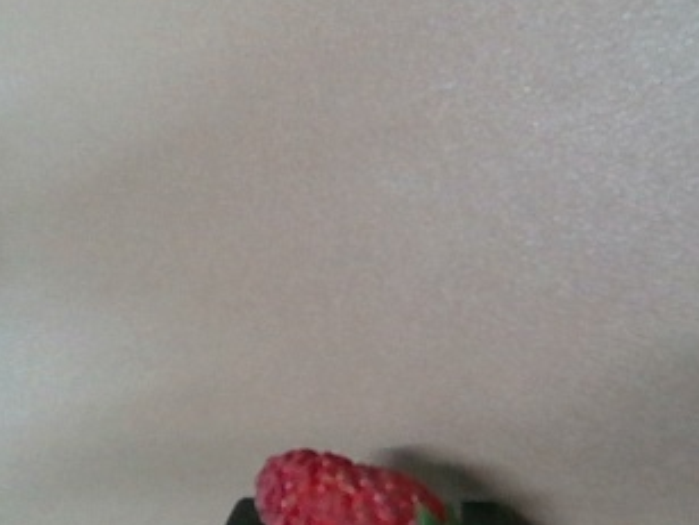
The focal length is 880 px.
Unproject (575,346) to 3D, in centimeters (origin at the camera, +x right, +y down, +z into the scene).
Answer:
(3.6, 1.3, 13.8)

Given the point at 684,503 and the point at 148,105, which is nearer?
the point at 684,503

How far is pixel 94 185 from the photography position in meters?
0.207

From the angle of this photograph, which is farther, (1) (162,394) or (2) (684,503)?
(1) (162,394)

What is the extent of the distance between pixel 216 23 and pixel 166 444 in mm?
91

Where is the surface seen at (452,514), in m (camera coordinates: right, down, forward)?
(0.017, 0.041, 0.145)

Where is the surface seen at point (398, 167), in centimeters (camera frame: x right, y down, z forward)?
(0.9, -1.7, 15.6)

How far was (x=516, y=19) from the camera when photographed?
0.461 ft

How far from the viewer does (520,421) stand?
14.5 centimetres

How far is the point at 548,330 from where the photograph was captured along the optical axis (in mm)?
141

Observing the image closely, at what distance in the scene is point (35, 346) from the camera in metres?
0.225

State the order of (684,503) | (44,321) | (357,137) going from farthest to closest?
(44,321) > (357,137) > (684,503)

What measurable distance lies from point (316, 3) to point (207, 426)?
0.090m

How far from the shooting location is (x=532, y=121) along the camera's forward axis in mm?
140

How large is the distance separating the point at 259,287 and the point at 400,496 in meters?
0.056

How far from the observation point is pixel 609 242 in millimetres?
133

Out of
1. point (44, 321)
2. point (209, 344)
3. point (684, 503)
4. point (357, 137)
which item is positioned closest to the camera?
point (684, 503)

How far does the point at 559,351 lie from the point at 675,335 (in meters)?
0.019

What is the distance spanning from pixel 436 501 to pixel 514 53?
0.074 m

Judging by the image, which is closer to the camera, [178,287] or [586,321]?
[586,321]

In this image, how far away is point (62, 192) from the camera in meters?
0.214

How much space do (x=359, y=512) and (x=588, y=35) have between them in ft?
0.271

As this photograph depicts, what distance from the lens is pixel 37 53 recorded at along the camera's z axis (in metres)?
0.217
